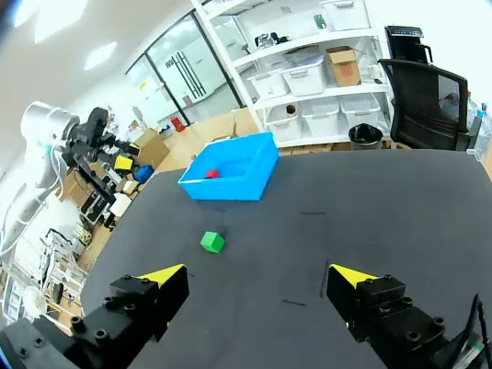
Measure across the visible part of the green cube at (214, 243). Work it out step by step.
True size ≈ 4.5 cm
Edge pixels: (203, 236), (223, 248)
Size in pixels = sqrt((223 - 203)^2 + (248 - 236)^2) = 23 px
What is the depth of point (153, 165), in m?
2.964
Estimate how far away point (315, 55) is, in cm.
113.2
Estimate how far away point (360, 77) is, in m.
1.009
